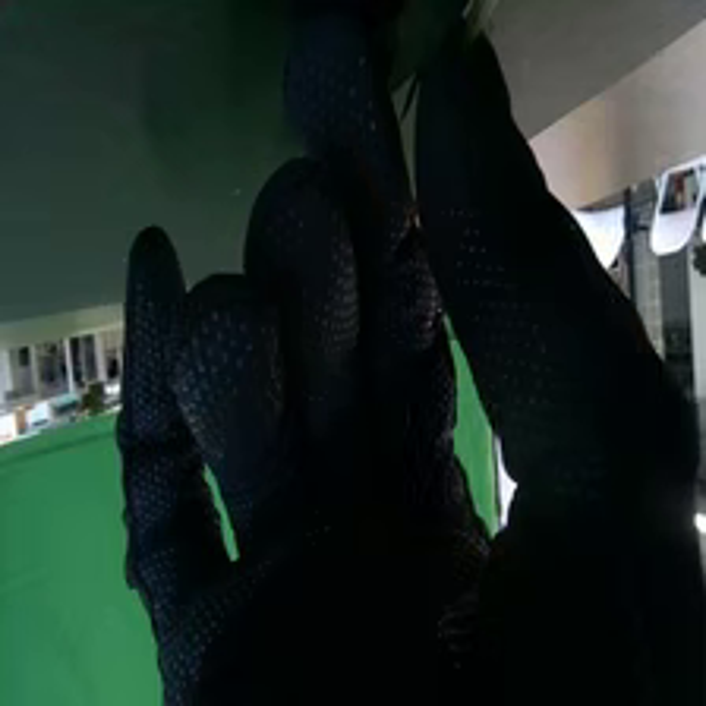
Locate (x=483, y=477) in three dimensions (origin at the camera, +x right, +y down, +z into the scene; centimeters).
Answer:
(43.5, 24.4, 121.2)

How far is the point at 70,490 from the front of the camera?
0.780 meters

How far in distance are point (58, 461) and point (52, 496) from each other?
43 mm

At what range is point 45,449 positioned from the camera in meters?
0.762

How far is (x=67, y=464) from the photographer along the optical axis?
777 millimetres

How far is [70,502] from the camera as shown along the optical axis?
30.72 inches

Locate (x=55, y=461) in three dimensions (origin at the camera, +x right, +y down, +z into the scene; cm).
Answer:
(-65.5, 13.6, 76.9)

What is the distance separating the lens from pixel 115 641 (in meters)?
0.812

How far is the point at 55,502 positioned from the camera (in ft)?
2.522

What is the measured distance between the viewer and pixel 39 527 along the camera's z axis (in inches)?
29.75

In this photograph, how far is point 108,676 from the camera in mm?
806

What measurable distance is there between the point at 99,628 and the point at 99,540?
112 mm

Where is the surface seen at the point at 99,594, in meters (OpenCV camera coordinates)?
(-0.582, 0.311, 0.800)

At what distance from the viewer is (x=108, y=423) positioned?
812 mm
